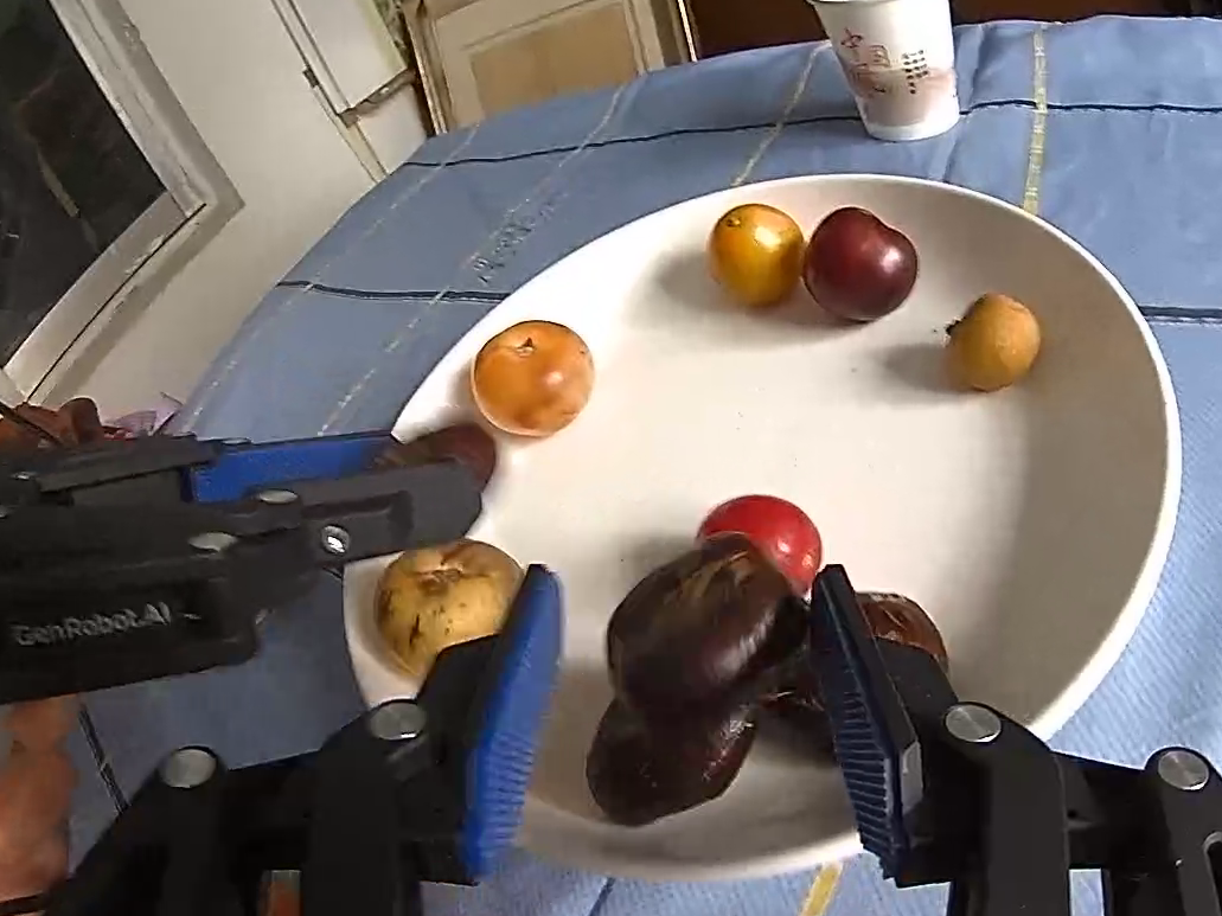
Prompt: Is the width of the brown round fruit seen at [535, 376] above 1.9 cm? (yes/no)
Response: yes

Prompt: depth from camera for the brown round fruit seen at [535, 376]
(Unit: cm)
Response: 25.3 cm

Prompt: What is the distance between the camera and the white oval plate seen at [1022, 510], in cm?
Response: 18.3 cm

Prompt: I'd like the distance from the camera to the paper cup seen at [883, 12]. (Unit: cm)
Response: 30.0 cm

